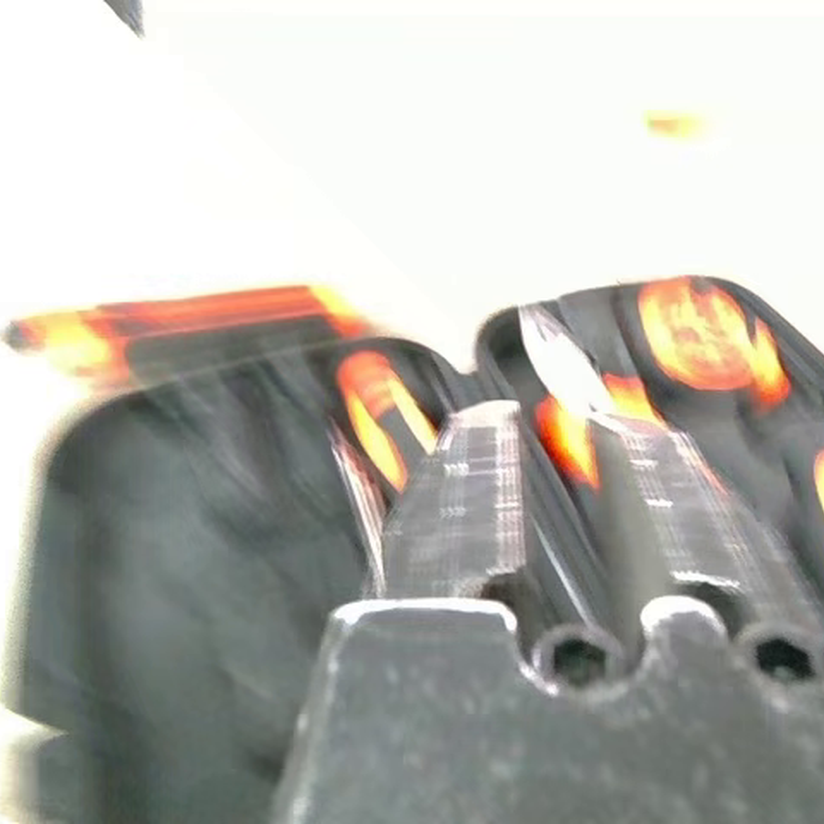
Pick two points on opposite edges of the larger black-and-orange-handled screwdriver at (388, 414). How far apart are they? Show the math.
Physical span ≈ 2.4 cm
Endpoints: (353, 436), (413, 399)
Span in pixels = √((413 − 353)² + (436 − 399)²) = 70 px
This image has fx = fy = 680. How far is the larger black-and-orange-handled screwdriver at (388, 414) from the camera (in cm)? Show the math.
Depth = focal length × physical span / span in pixels = 680 × 2.4 / 70 = 23.3 cm
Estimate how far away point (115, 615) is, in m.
0.186
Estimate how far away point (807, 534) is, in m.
0.222
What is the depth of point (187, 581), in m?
0.200
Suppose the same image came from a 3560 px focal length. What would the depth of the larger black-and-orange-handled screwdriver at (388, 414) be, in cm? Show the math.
Depth = focal length × physical span / span in pixels = 3560 × 2.4 / 70 = 122.1 cm
